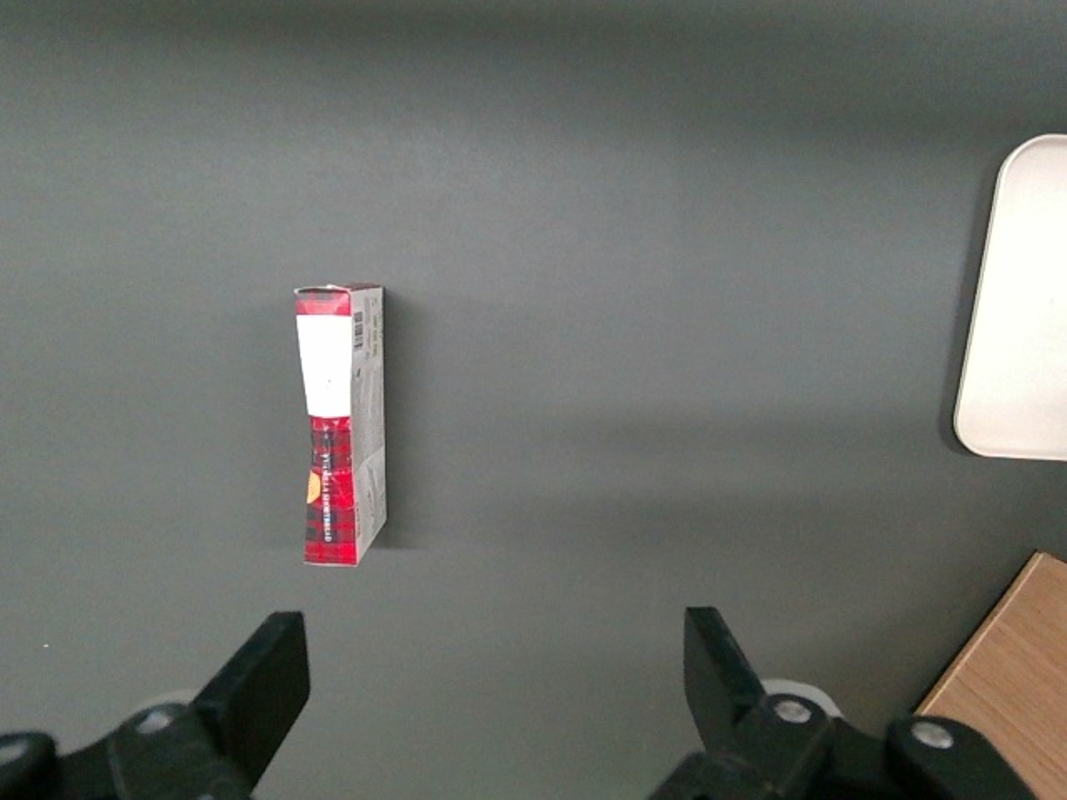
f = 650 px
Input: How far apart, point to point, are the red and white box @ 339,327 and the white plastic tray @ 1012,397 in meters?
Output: 0.551 m.
